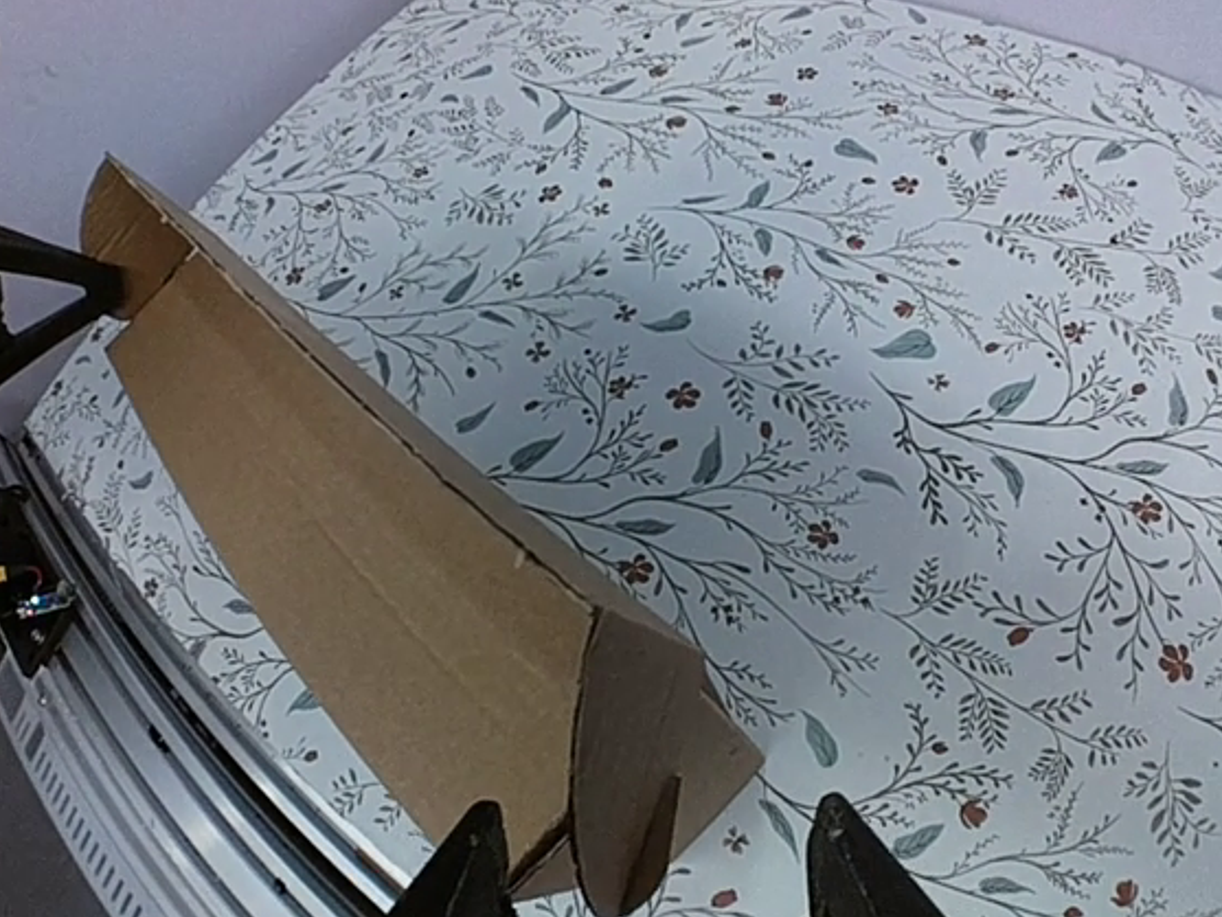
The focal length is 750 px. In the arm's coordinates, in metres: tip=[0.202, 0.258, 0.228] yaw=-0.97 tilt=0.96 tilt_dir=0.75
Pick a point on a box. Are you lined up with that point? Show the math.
Box: pixel (464, 648)
Spot straight below the gripper: (770, 828)
Gap right in the picture ≈ -0.047 m
Gap up in the picture ≈ 0.039 m
Picture right, in the arm's axes = (cos(yaw), sin(yaw)) = (cos(-0.97), sin(-0.97)) = (0.565, -0.825)
Picture up, in the arm's axes = (-sin(yaw), cos(yaw)) = (0.825, 0.565)
Move = gap right × picture right + gap up × picture up = -0.047 × (0.565, -0.825) + 0.039 × (0.825, 0.565) = (0.006, 0.061) m
New position = tip + move = (0.202, 0.258) + (0.006, 0.061) = (0.208, 0.319) m
Distance to move = √(0.006² + 0.061²) = 0.061 m
Lined up (within 0.02 m)? 0.061 ≥ 0.02, so no
